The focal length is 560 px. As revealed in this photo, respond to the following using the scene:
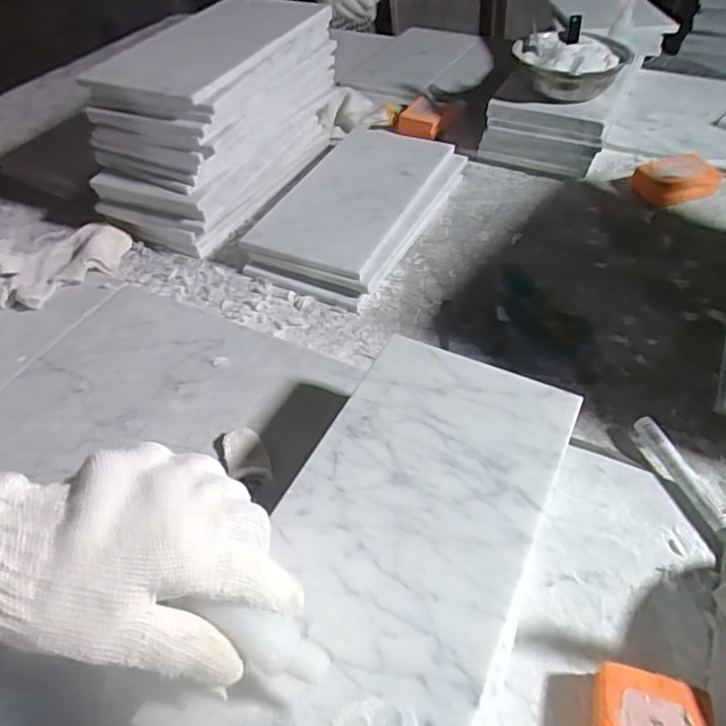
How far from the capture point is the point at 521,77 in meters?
0.75

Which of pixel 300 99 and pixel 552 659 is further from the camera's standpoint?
pixel 300 99

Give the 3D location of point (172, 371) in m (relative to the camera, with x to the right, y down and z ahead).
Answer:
(-0.184, 0.008, 0.538)

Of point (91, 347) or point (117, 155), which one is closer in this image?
point (91, 347)

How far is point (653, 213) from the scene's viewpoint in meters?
0.73

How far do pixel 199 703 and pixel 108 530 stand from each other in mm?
119

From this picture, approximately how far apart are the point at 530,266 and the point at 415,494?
382 millimetres

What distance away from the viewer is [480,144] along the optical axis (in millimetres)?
796

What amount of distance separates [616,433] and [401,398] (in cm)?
21.8

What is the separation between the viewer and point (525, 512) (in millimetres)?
345

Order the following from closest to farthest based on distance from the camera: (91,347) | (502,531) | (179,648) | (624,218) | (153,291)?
(179,648)
(502,531)
(91,347)
(153,291)
(624,218)

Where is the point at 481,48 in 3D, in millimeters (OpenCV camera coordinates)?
(226, -600, 1060)

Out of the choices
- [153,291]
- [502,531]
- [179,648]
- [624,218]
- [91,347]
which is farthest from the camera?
[624,218]

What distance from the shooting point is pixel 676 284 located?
2.068 ft

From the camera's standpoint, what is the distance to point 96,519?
0.752 ft

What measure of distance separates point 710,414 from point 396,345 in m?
0.30

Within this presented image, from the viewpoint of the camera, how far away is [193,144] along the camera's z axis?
58.7 centimetres

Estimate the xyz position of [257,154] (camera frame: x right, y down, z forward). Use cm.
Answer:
(-13.2, -26.2, 69.9)

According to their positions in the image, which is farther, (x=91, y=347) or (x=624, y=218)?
(x=624, y=218)

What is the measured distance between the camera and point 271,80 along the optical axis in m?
0.67

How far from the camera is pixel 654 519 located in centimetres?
42.1

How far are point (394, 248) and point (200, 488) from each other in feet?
1.43
